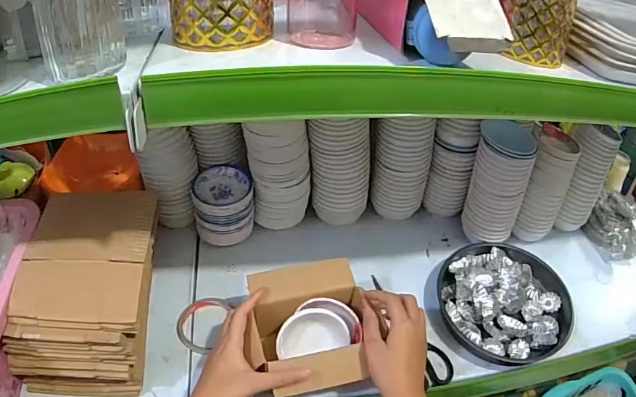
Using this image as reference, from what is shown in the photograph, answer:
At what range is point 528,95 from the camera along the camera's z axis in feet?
1.167

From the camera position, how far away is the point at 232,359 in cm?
44.5

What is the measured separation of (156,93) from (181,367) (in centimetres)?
34.8

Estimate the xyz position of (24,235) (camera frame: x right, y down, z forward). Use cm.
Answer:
(-37.2, 4.5, 47.6)

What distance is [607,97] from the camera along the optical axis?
355 millimetres

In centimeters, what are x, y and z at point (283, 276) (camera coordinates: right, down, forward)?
(-4.1, 9.3, 52.3)

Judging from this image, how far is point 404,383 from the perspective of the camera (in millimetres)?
425

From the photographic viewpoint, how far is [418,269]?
0.661 meters

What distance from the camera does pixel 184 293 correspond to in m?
0.602

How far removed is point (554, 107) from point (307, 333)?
14.35 inches

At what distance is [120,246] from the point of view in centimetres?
47.4

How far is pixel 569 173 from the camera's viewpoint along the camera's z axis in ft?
2.093

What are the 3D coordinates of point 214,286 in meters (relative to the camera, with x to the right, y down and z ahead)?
(-0.146, 0.125, 0.614)

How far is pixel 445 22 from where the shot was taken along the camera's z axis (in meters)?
0.323
